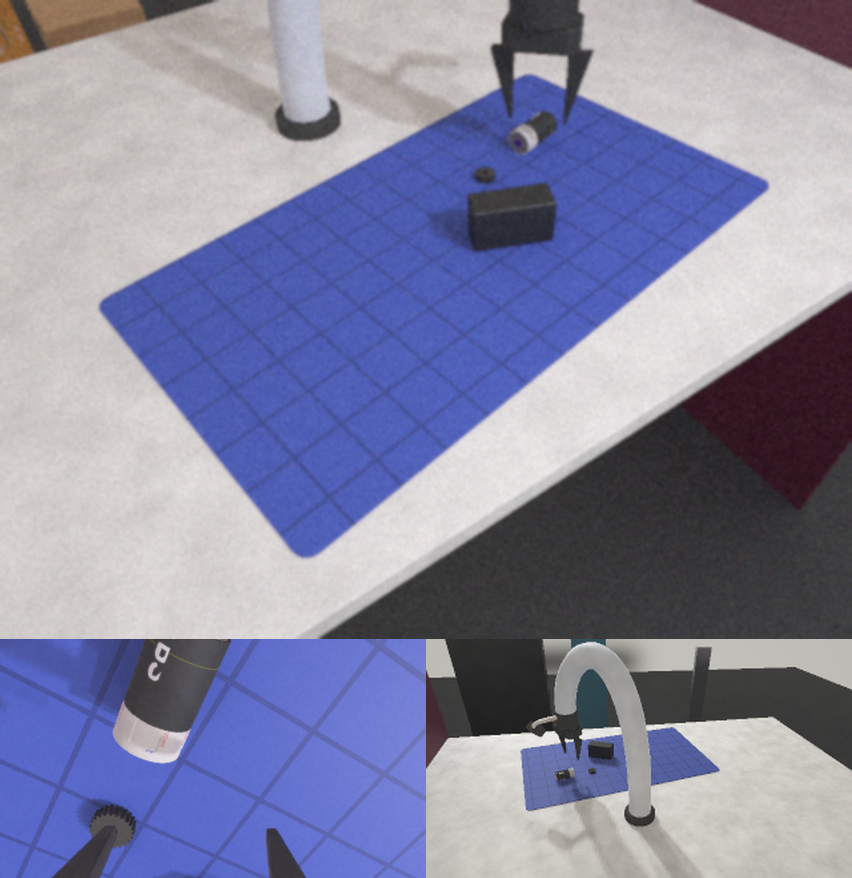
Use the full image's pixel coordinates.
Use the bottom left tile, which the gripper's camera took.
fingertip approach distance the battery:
28 mm
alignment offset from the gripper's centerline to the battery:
9 mm to the left, 54 mm up
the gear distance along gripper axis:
54 mm
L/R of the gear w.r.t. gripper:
left
